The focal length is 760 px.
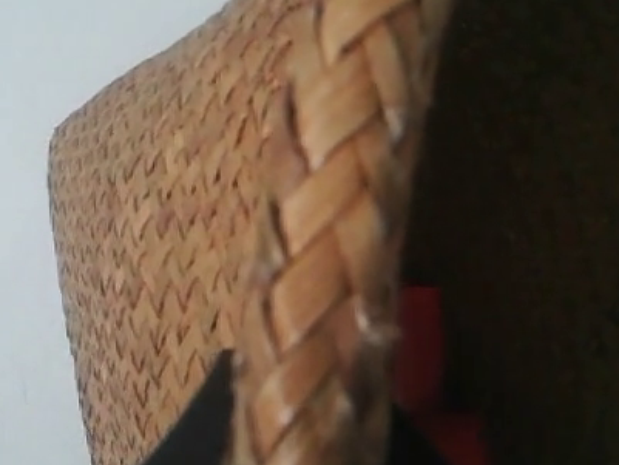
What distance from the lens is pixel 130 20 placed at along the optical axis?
1.966ft

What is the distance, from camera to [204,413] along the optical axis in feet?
0.31

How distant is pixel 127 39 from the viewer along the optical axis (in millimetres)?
588

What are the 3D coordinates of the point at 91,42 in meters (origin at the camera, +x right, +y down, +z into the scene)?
(-0.169, -0.147, 0.578)

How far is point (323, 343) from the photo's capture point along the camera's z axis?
65 mm

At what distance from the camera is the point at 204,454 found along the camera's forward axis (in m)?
0.08

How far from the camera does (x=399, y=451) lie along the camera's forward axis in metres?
0.09

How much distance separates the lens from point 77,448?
1.350 ft

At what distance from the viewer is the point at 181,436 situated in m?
0.09

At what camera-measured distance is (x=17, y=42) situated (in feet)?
1.85
